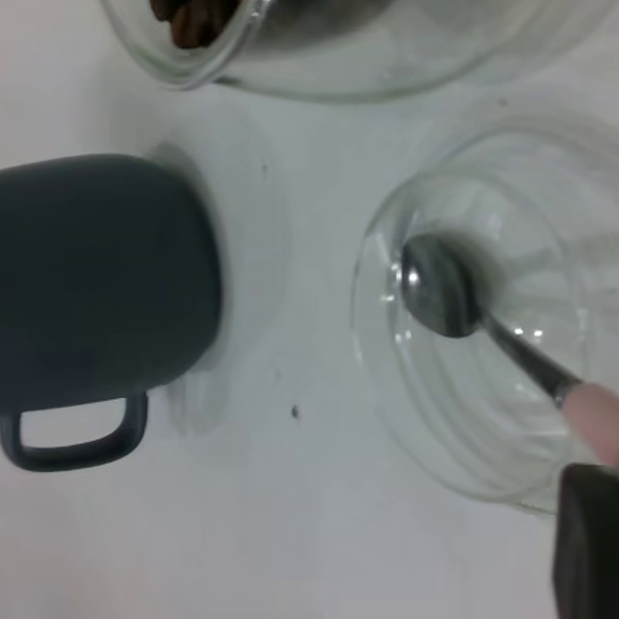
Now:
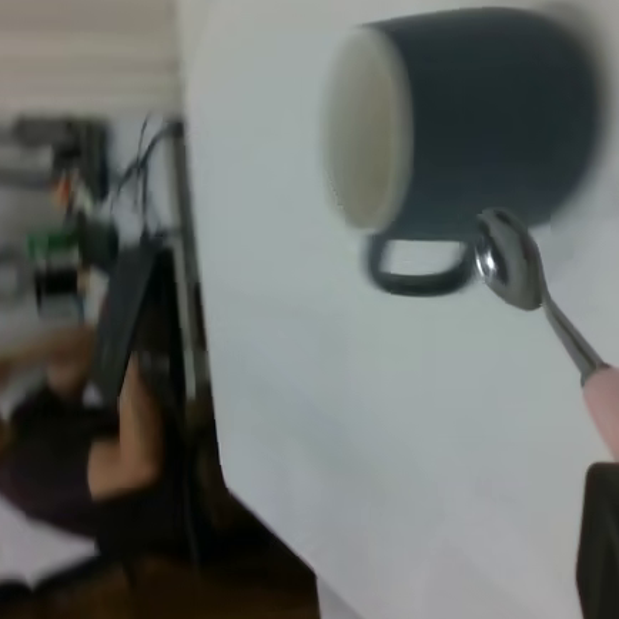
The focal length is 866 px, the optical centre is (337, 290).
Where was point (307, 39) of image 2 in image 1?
out of view
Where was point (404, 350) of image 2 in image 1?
[118, 520]
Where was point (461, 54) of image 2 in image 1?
[35, 208]
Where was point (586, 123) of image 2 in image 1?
[193, 261]
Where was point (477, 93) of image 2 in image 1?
[55, 246]
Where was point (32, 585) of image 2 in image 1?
out of view
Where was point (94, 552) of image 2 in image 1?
out of view
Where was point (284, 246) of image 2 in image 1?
hidden
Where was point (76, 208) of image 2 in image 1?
out of view
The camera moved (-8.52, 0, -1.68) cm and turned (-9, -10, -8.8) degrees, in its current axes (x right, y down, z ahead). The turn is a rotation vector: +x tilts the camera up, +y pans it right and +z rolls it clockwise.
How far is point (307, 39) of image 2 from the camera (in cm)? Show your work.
Same point in image 1: out of view, so can't triangulate
Estimated depth ≈ 60.8 cm
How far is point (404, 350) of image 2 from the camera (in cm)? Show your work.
Same point in image 1: (118, 520)
Lens distortion: small
Without the rotation = (118, 520) rotated by (9, 10, 8.8) degrees = (256, 352)
Parallax in x = 256 - 404 = -148 px
Pixels from centre = 256 - 337 = -81 px
Depth = (focal length · move right - pixels from centre · move ahead) / parallax = (866 · (-8.52) - (-81) · (-1.68)) / (-148) = (-7378.32 - 136.08) / (-148) = -7514.4 / (-148) = 50.8 cm
